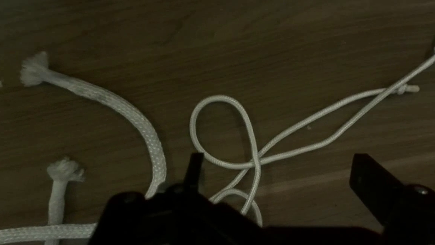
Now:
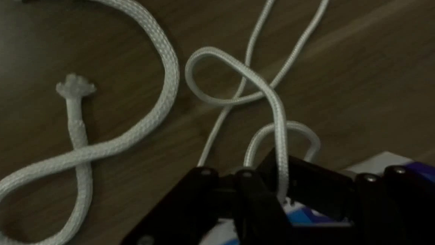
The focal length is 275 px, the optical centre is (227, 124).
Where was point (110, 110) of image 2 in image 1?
[92, 193]
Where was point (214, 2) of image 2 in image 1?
[214, 131]
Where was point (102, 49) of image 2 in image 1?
[100, 142]
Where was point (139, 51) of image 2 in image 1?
[134, 152]
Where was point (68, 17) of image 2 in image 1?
[76, 107]
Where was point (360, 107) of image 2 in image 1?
hidden
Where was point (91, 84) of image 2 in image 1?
[81, 170]
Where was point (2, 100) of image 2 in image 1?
out of view
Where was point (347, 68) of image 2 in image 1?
[305, 206]
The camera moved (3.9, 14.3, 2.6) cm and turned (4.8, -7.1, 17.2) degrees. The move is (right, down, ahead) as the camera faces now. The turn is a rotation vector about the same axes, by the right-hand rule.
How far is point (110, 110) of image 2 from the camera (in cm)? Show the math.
Same point in image 1: (92, 193)
Lens distortion: small
Without the rotation = (92, 193) rotated by (-4.8, 7.1, -17.2) degrees = (157, 246)
Disparity in y = 246 - 110 = 136 px
Pixels from centre = 246 - 124 = 122 px
Depth = (focal length * move down - pixels from centre * move ahead) / disparity = (275 * 14.3 - 122 * 2.6) / 136 = (3932.5 - 317.2) / 136 = 3615.3 / 136 = 26.6 cm
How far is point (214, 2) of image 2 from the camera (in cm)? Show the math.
Same point in image 1: (214, 131)
Lens distortion: small
Without the rotation = (214, 131) rotated by (-4.8, 7.1, -17.2) degrees = (254, 152)
Disparity in y = 152 - 2 = 150 px
Pixels from centre = 152 - 124 = 28 px
Depth = (focal length * move down - pixels from centre * move ahead) / disparity = (275 * 14.3 - 28 * 2.6) / 150 = (3932.5 - 72.8) / 150 = 3859.7 / 150 = 25.7 cm
